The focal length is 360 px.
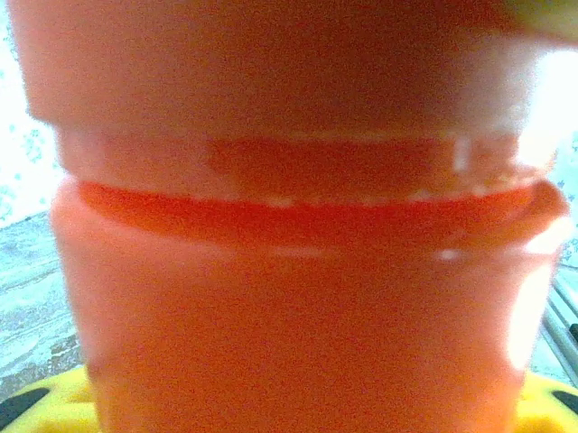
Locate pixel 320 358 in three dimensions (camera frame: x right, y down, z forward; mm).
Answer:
(3, 18, 45)

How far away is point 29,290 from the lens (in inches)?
14.62

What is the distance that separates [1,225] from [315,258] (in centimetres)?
57.7

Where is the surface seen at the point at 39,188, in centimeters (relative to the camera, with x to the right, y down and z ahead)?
(-37.2, -4.1, 51.3)

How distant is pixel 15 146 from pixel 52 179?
0.078 metres

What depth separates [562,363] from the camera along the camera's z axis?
1.319ft

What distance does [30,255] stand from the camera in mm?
424

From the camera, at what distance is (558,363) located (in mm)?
403

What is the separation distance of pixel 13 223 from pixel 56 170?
0.098 meters

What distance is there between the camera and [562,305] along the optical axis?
52.1 cm

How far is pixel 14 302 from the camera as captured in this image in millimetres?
352

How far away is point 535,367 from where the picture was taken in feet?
1.276

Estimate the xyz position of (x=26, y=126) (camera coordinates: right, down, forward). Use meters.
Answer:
(-0.361, -0.122, 0.474)

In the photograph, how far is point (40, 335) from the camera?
0.322 m

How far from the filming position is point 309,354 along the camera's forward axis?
4.5cm

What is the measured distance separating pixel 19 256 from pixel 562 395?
0.519 m
